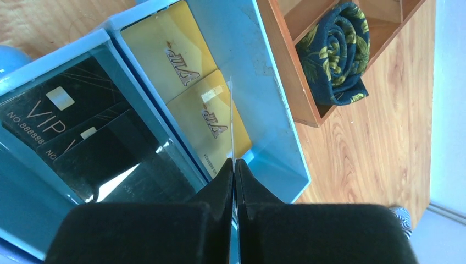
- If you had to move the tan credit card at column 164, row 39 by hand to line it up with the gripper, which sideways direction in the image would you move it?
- right
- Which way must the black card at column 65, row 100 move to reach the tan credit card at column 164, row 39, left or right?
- right
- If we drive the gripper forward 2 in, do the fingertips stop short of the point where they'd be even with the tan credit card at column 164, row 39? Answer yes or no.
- yes
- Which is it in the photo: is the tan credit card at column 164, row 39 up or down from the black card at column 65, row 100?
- up
